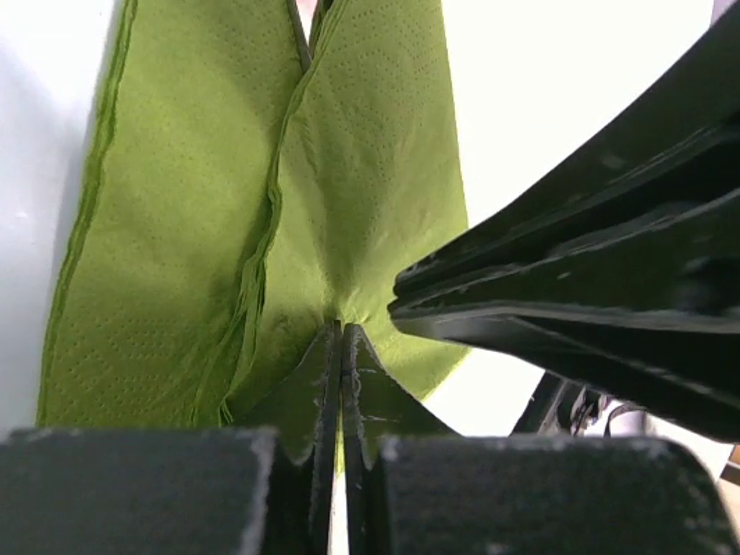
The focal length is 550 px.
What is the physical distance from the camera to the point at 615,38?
0.928 ft

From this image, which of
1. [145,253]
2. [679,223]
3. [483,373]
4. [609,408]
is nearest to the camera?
[679,223]

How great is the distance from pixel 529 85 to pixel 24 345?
0.20m

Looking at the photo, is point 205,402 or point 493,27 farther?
point 493,27

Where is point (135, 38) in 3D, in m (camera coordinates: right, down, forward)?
(-0.039, -0.040, 0.088)

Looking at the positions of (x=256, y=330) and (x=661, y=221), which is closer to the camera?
(x=661, y=221)

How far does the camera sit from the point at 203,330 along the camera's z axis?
11.5 centimetres

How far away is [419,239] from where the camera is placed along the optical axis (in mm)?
160

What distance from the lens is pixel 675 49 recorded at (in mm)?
386

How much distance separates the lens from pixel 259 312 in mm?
120

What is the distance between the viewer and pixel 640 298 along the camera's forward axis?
0.08 metres

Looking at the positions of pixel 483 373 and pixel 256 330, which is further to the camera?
pixel 483 373

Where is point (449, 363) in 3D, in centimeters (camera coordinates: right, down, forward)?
(2.9, 3.1, 19.9)

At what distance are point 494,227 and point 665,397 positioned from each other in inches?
2.05

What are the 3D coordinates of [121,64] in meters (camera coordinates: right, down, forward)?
(-0.041, -0.035, 0.088)

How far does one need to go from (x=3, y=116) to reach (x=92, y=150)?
14 millimetres

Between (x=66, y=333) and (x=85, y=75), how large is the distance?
0.143 feet

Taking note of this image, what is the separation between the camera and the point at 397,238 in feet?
0.50

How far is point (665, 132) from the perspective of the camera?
0.08 metres

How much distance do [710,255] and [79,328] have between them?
0.322 ft

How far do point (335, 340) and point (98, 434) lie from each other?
0.10m

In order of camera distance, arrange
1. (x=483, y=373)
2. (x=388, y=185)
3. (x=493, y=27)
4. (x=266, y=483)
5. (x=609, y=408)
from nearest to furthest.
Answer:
1. (x=266, y=483)
2. (x=388, y=185)
3. (x=493, y=27)
4. (x=483, y=373)
5. (x=609, y=408)

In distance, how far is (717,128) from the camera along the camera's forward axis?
74 millimetres
